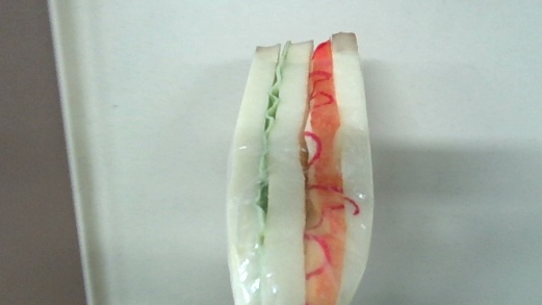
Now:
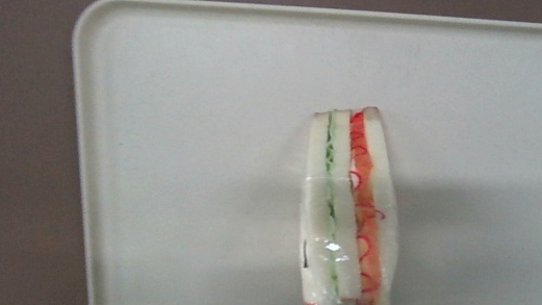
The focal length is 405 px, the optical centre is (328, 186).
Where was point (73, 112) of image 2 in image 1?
[54, 66]
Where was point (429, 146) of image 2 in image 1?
[501, 106]
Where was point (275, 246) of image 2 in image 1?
hidden
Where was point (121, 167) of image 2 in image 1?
[116, 134]
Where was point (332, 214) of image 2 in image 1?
moved
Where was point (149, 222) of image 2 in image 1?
[153, 202]
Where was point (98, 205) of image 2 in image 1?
[91, 182]
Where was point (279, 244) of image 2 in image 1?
hidden
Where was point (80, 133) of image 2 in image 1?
[64, 93]
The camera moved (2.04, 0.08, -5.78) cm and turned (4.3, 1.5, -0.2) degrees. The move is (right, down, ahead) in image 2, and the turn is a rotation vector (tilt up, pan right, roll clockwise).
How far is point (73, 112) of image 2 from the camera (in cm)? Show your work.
Same point in image 1: (54, 66)
Lens distortion: small
Corrected for the turn = (54, 66) rotated by (-4.3, -1.5, 0.2) degrees = (44, 96)
Disparity in x = 44 - 73 = -29 px
Pixels from centre = 44 - 328 = -284 px
Depth = (focal length * move right - pixels from centre * move ahead) / disparity = (405 * 2.04 - (-284) * (-5.78)) / (-29) = (826.2 - 1641.52) / (-29) = -815.32 / (-29) = 28.1 cm
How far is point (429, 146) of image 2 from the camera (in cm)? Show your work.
Same point in image 1: (501, 106)
Lens distortion: small
Corrected for the turn = (501, 106) rotated by (-4.3, -1.5, 0.2) degrees = (487, 138)
Disparity in x = 487 - 429 = 58 px
Pixels from centre = 487 - 328 = 159 px
Depth = (focal length * move right - pixels from centre * move ahead) / disparity = (405 * 2.04 - 159 * (-5.78)) / 58 = (826.2 - (-919.02)) / 58 = 1745.22 / 58 = 30.1 cm
